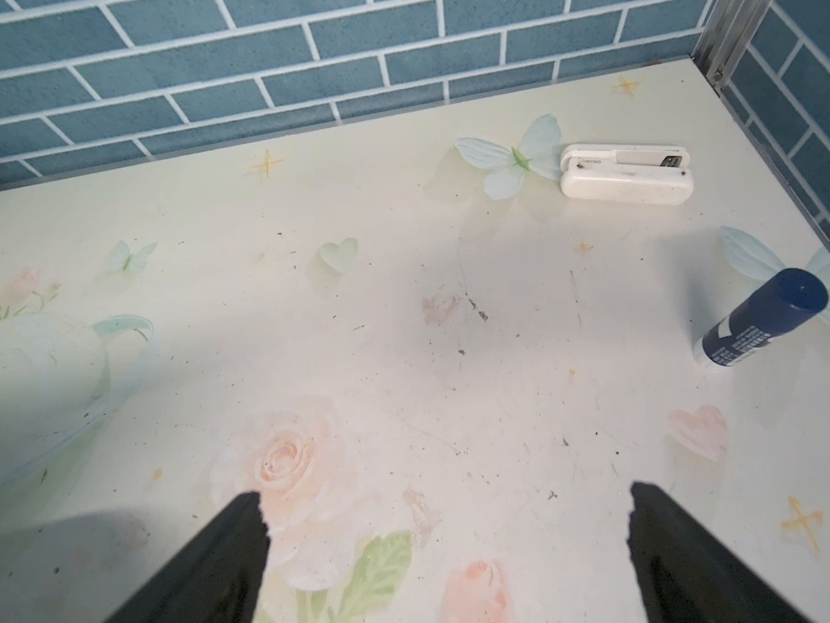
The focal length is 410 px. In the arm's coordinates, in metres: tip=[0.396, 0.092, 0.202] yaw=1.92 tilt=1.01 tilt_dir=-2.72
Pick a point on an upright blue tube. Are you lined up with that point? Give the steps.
Upright blue tube: pixel (761, 316)
Spot straight below the gripper: (469, 527)
Error right in the image ~ 0.169 m
Error up in the image ~ 0.096 m
Image right, in the arm's axes = (cos(yaw), sin(yaw)) = (cos(1.92), sin(1.92)) = (-0.342, 0.940)
Image up, in the arm's axes = (-sin(yaw), cos(yaw)) = (-0.940, -0.342)
Move = error right * image right + error up * image up = 0.169 * (-0.342, 0.940) + 0.096 * (-0.940, -0.342) = (-0.148, 0.126) m
Goal = tip + move = (0.396, 0.092) + (-0.148, 0.126) = (0.248, 0.218) m
Distance to move = sqrt((-0.148)**2 + 0.126**2) = 0.194 m
Lined up (within 0.02 m)? 0.194 >= 0.02, so no
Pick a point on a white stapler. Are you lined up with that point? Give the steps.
White stapler: pixel (625, 175)
Spot straight below the gripper: (469, 527)
Error right in the image ~ 0.139 m
Error up in the image ~ 0.241 m
Image right, in the arm's axes = (cos(yaw), sin(yaw)) = (cos(1.92), sin(1.92)) = (-0.342, 0.940)
Image up, in the arm's axes = (-sin(yaw), cos(yaw)) = (-0.940, -0.342)
Move = error right * image right + error up * image up = 0.139 * (-0.342, 0.940) + 0.241 * (-0.940, -0.342) = (-0.274, 0.048) m
Goal = tip + move = (0.396, 0.092) + (-0.274, 0.048) = (0.122, 0.140) m
Distance to move = sqrt((-0.274)**2 + 0.048**2) = 0.278 m
Lined up (within 0.02 m)? 0.278 >= 0.02, so no
